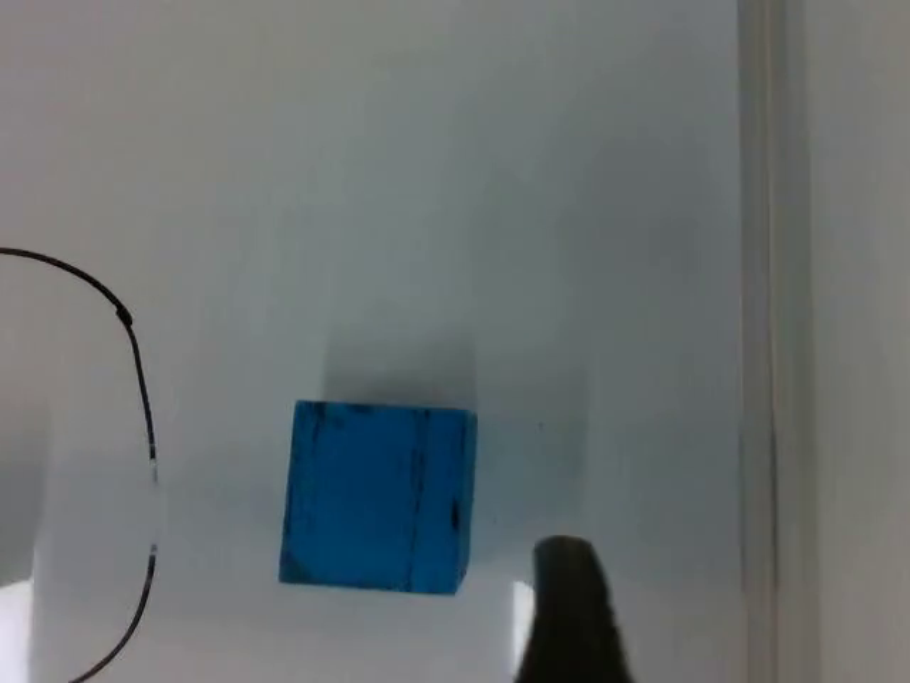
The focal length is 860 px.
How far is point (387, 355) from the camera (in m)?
0.290
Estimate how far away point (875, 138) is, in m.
0.290
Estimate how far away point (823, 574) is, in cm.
27.3
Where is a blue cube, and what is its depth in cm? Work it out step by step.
Pixel: (380, 480)
Edge pixels: (372, 588), (385, 407)
Size in pixels = √((385 − 372)² + (588 − 407)²) = 181 px
Physical size ≈ 4.8 cm
Distance from the camera = focal length × physical size / size in pixels = 860 × 4.8 / 181 = 22.8 cm
